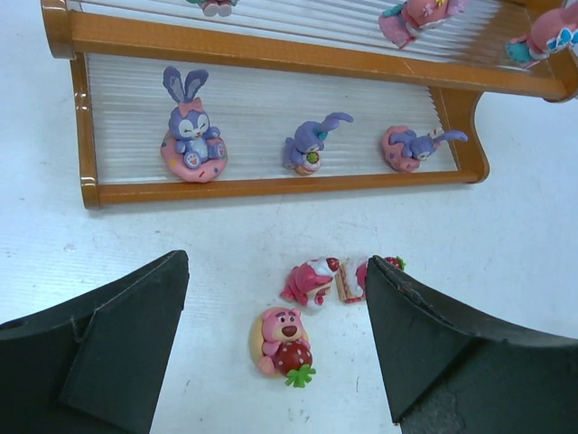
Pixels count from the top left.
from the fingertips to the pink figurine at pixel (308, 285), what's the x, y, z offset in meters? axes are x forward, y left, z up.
(0.164, -0.024, -0.039)

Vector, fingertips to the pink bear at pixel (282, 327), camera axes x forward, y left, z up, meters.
(0.152, -0.001, -0.073)

